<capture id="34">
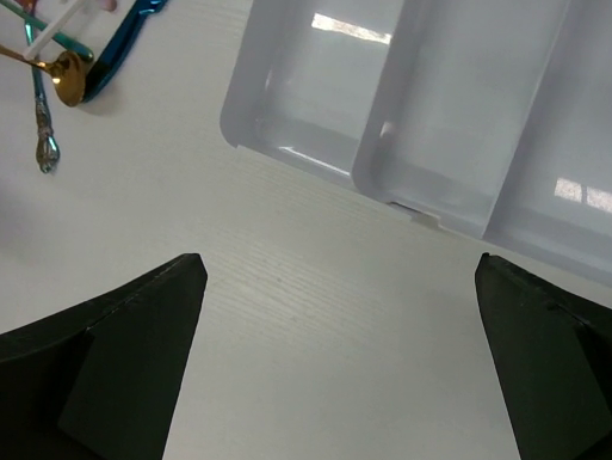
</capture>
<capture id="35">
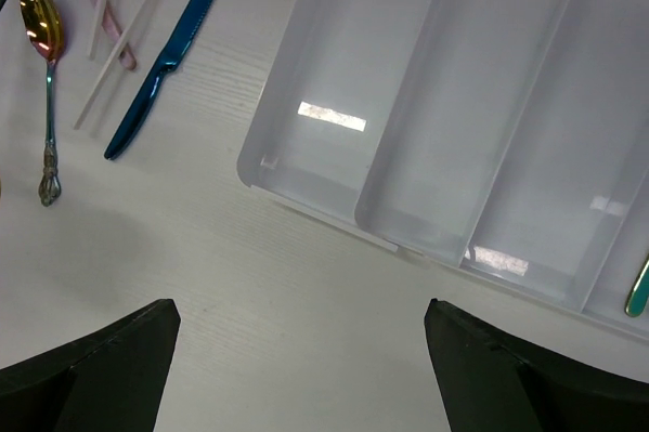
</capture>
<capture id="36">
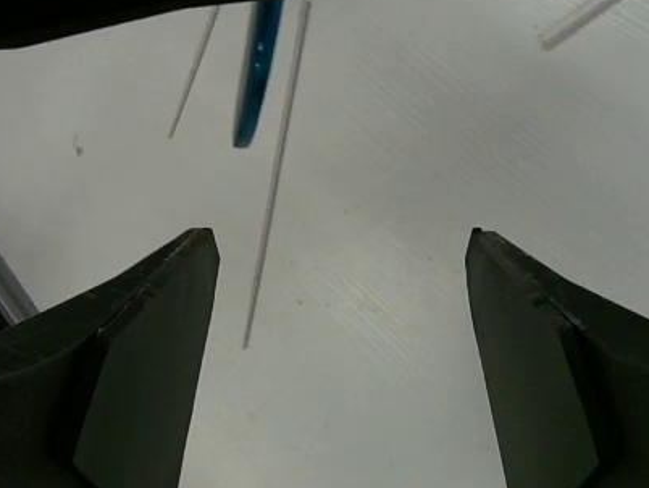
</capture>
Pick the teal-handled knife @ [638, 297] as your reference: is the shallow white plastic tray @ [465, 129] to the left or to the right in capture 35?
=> left
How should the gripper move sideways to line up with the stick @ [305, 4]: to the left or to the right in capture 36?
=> left
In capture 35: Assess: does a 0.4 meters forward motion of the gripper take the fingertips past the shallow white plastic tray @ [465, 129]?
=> yes
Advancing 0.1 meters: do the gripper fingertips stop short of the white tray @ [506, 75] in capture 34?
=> yes
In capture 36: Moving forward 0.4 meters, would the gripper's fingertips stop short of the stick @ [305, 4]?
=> no
